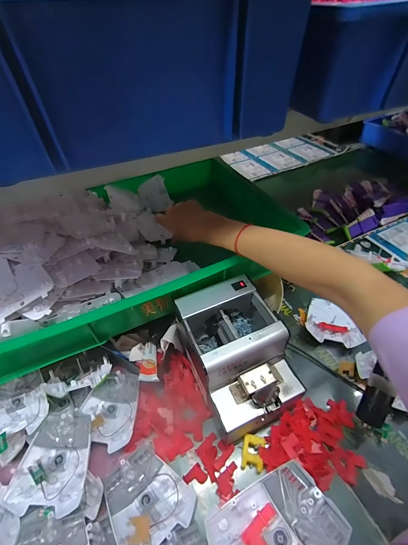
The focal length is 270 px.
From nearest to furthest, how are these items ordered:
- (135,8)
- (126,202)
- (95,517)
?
(135,8)
(95,517)
(126,202)

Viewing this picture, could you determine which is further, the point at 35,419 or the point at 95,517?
the point at 35,419

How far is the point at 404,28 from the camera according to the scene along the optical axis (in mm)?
228

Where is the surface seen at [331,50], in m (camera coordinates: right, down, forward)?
(0.115, -0.200, 0.240)

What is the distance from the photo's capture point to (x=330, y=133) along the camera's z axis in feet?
3.683

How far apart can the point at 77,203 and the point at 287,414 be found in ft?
1.720

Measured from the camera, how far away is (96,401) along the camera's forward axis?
43.0 cm

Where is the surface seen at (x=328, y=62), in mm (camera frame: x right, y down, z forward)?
(116, -196, 249)

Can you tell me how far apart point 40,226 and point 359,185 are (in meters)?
0.819

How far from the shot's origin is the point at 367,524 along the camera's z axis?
0.330m

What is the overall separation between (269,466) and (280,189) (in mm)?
1699

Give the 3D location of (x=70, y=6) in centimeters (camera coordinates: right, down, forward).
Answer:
(-8.0, -15.9, 16.0)

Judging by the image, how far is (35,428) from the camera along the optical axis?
14.98 inches

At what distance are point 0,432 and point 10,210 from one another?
0.336 meters

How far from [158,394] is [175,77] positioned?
1.358 feet

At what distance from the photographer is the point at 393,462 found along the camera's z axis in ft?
1.207

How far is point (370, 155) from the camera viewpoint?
1.014 m

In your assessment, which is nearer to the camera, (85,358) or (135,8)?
(135,8)

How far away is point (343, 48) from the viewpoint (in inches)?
9.17

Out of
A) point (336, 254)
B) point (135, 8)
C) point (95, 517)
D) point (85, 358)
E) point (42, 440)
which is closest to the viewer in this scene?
point (135, 8)

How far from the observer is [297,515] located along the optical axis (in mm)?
242

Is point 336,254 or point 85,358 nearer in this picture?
point 336,254

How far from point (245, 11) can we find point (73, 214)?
0.392 m
